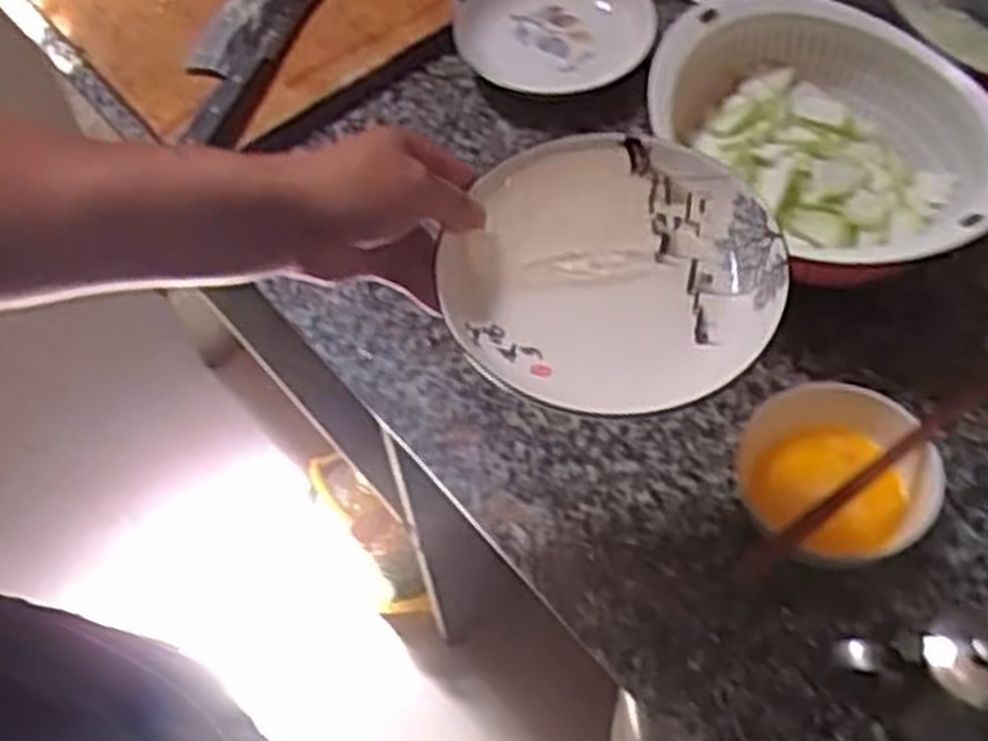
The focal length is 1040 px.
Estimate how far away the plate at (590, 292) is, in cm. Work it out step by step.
Edge pixels: (435, 274), (789, 274)
Physical size ≈ 18.9 cm
Apparent size = 789 - 435 = 354 px
Distance = focal length × physical size / apparent size = 1040 × 18.9 / 354 = 55.5 cm
